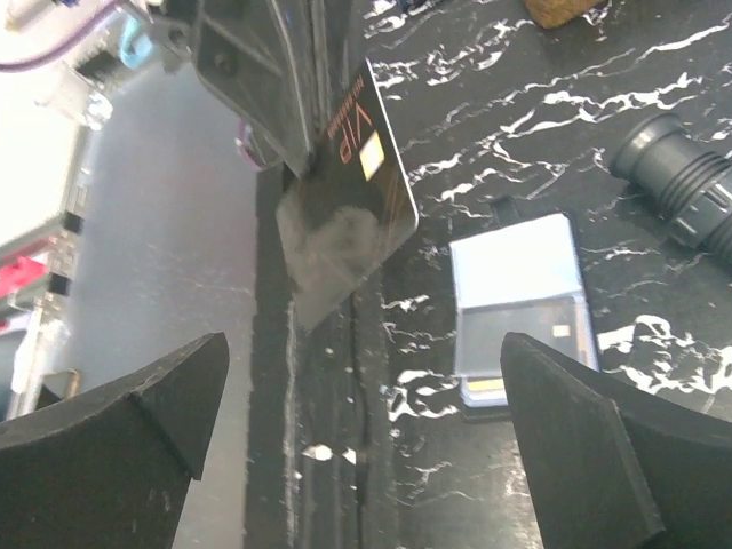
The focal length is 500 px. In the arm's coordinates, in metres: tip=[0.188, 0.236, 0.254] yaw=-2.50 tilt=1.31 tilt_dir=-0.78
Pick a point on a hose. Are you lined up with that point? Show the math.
Hose: pixel (727, 214)
Spot straight below the gripper: (534, 423)
Error right in the picture ≈ 0.137 m
Error up in the picture ≈ 0.102 m
Picture right, in the arm's axes = (cos(yaw), sin(yaw)) = (cos(-2.50), sin(-2.50)) = (-0.801, -0.598)
Picture up, in the arm's axes = (-sin(yaw), cos(yaw)) = (0.598, -0.801)
Move = error right × picture right + error up × picture up = 0.137 × (-0.801, -0.598) + 0.102 × (0.598, -0.801) = (-0.049, -0.164) m
Goal = tip + move = (0.188, 0.236) + (-0.049, -0.164) = (0.139, 0.072) m
Length of the move = √((-0.049)² + (-0.164)²) = 0.171 m
Lined up (within 0.02 m)? 0.171 ≥ 0.02, so no
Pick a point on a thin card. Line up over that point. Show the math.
Thin card: pixel (347, 217)
Spot straight below the gripper: (534, 423)
Error right in the picture ≈ 0.002 m
Error up in the picture ≈ 0.036 m
Picture right, in the arm's axes = (cos(yaw), sin(yaw)) = (cos(-2.50), sin(-2.50)) = (-0.801, -0.598)
Picture up, in the arm's axes = (-sin(yaw), cos(yaw)) = (0.598, -0.801)
Move = error right × picture right + error up × picture up = 0.002 × (-0.801, -0.598) + 0.036 × (0.598, -0.801) = (0.020, -0.030) m
Goal = tip + move = (0.188, 0.236) + (0.020, -0.030) = (0.208, 0.206) m
Length of the move = √(0.020² + (-0.030)²) = 0.036 m
Already lined up (within 0.02 m)? 0.036 ≥ 0.02, so no
